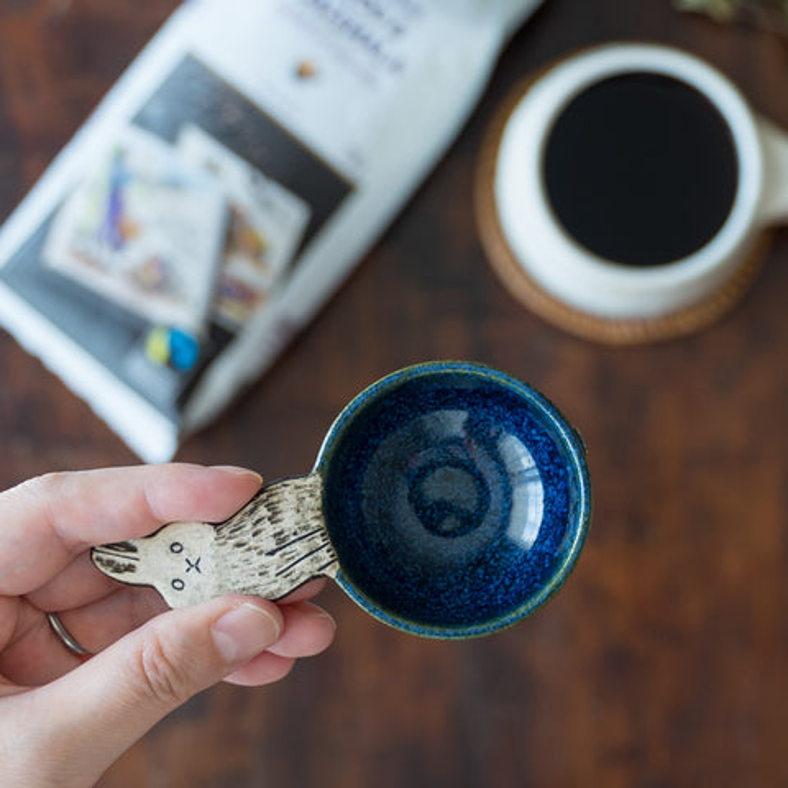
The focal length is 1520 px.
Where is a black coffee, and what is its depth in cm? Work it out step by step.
Pixel: (641, 169)
Opposite edges: (557, 120), (724, 219)
Size in the image = √((724 − 557)² + (219 − 120)²) = 194 px
Physical size ≈ 6.9 cm
Depth = focal length × physical size ÷ size in the image = 1520 × 6.9 ÷ 194 = 54.1 cm
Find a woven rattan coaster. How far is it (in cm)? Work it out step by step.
Pixel: (567, 312)
Opposite edges: (475, 197), (705, 325)
Size in the image = √((705 − 475)² + (325 − 197)²) = 263 px
Physical size ≈ 9.9 cm
Depth = focal length × physical size ÷ size in the image = 1520 × 9.9 ÷ 263 = 57.2 cm
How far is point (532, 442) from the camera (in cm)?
48.9
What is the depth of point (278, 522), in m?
0.46
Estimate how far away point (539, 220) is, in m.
0.53
